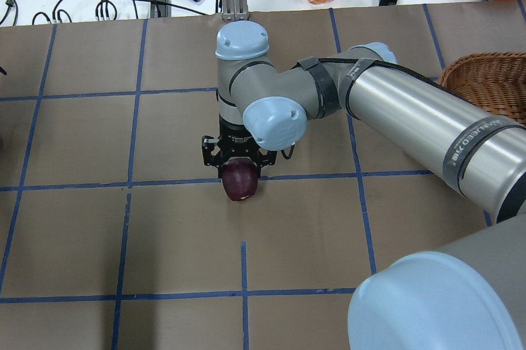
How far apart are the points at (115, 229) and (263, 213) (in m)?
0.31
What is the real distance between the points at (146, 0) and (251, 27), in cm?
75.6
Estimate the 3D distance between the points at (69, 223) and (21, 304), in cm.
17.7
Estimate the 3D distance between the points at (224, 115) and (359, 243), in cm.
37.1
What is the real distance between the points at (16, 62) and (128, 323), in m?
0.72
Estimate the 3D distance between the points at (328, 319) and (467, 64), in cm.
62.2
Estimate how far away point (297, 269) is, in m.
0.80
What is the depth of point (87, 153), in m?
0.94
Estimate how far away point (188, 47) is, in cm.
104.3
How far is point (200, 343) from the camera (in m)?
0.75
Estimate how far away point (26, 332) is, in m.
0.78
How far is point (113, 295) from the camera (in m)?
0.80
